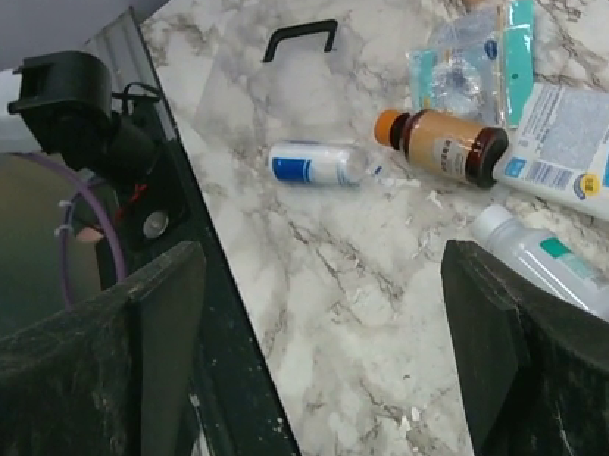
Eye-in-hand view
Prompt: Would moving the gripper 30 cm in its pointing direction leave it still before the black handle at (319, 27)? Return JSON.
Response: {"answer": true}

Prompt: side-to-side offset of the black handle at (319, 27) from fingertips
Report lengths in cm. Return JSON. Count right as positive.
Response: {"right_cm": -1.6}

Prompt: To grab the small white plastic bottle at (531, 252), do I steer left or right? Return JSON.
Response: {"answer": "right"}

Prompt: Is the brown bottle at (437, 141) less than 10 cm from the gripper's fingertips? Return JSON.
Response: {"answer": false}

